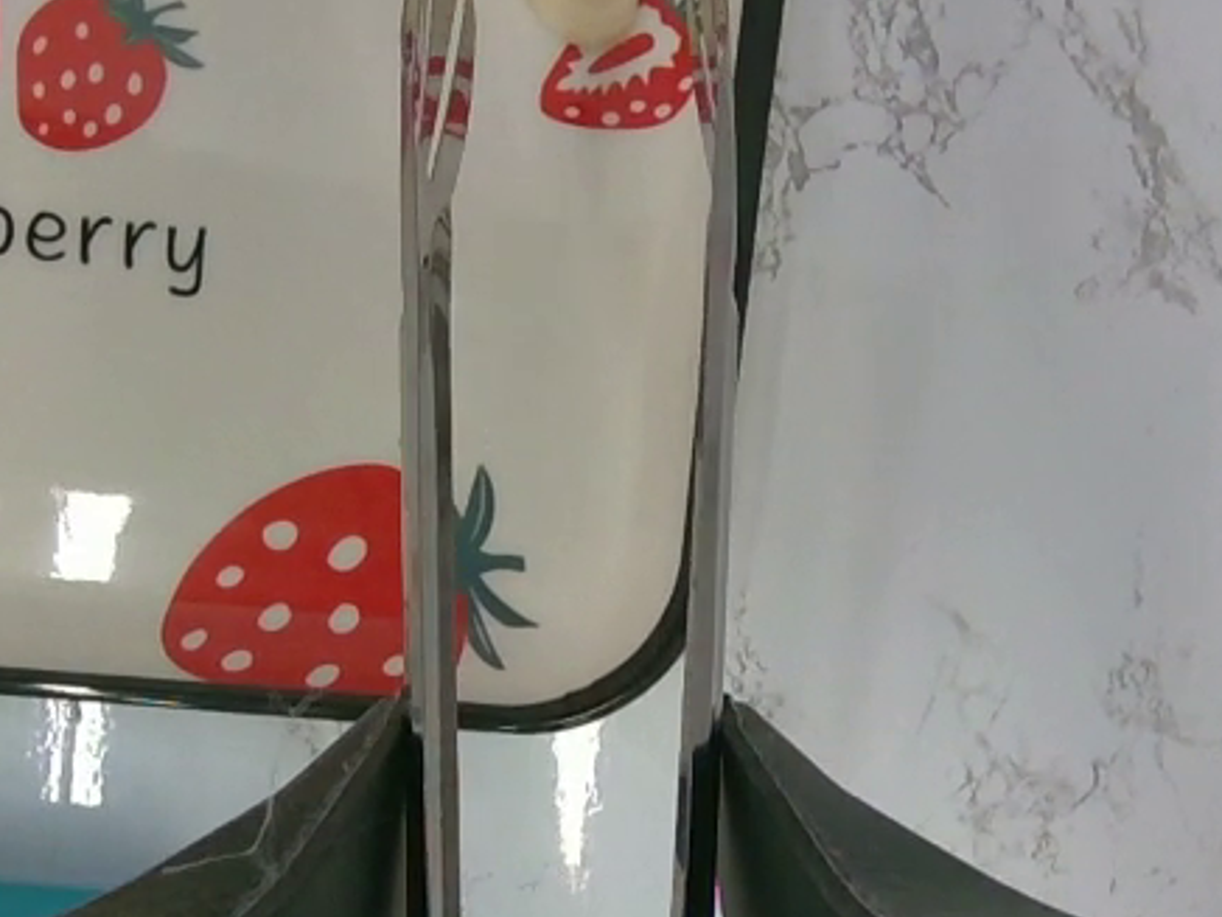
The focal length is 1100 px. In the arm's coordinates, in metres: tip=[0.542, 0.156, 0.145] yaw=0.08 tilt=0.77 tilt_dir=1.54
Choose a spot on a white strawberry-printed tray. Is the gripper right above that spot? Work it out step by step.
White strawberry-printed tray: at (40, 234)
Going straight down, the gripper lands at: (512, 606)
Gap right in the picture ≈ -0.107 m
Gap up in the picture ≈ 0.089 m
Picture right, in the arm's axes = (cos(yaw), sin(yaw)) = (cos(0.08), sin(0.08)) = (0.997, 0.080)
Picture up, in the arm's axes = (-sin(yaw), cos(yaw)) = (-0.080, 0.997)
Move = gap right × picture right + gap up × picture up = -0.107 × (0.997, 0.080) + 0.089 × (-0.080, 0.997) = (-0.114, 0.080) m
Goal = tip + move = (0.542, 0.156) + (-0.114, 0.080) = (0.428, 0.236) m
Length of the move = √((-0.114)² + 0.080²) = 0.139 m
Lined up (within 0.02 m)? 0.139 ≥ 0.02, so no
